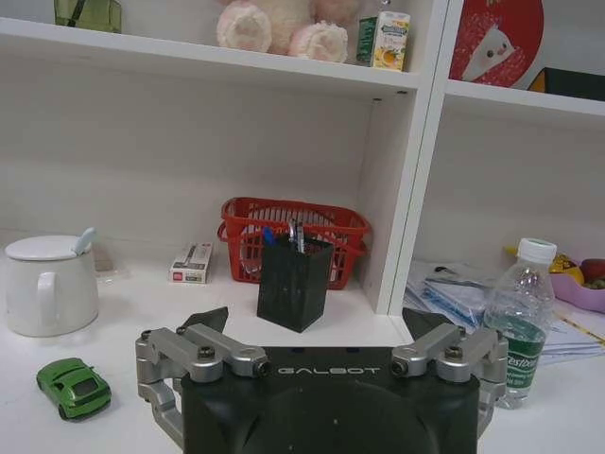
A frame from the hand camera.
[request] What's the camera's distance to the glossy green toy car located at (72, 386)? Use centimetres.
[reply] Approximately 31.1 centimetres.
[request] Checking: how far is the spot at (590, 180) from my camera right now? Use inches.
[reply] It's 30.4 inches away.
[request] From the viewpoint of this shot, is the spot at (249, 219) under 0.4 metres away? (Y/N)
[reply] N
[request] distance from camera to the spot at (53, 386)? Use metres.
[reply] Maybe 0.315 metres.
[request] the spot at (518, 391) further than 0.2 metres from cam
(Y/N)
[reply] Y
